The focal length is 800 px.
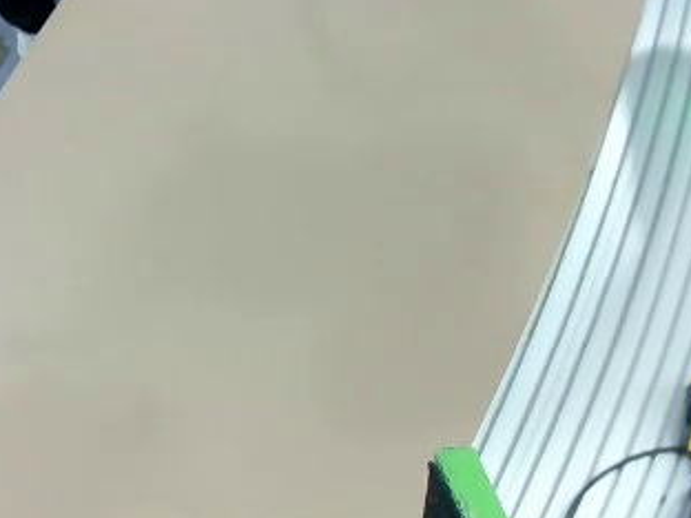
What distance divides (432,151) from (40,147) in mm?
401

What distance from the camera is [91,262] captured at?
0.75 m

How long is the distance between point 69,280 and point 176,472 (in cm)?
21.5

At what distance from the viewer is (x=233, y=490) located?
67.8 centimetres

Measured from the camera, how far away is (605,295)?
2.856ft

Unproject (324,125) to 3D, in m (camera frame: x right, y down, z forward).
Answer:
(-0.019, -0.132, 0.787)

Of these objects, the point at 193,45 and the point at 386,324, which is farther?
the point at 193,45

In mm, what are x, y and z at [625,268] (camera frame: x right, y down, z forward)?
(319, 11, 879)

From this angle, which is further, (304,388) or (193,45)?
(193,45)

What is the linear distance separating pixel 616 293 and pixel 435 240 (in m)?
0.26

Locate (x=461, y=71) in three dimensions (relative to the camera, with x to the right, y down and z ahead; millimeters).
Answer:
(122, -188, 802)

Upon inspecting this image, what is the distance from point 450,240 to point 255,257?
0.18 m

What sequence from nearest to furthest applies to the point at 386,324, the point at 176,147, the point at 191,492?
the point at 191,492, the point at 386,324, the point at 176,147

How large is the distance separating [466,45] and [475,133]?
10.3 cm

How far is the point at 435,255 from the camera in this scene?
74.3 centimetres

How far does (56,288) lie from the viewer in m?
0.74

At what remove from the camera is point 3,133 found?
2.610ft

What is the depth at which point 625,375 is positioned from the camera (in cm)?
84.3

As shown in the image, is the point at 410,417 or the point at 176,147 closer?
the point at 410,417

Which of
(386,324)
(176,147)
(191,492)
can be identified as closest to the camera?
(191,492)

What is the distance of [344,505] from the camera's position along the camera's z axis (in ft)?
2.21

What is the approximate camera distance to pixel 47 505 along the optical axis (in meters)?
0.67

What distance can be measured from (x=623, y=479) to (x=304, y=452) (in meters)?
0.36
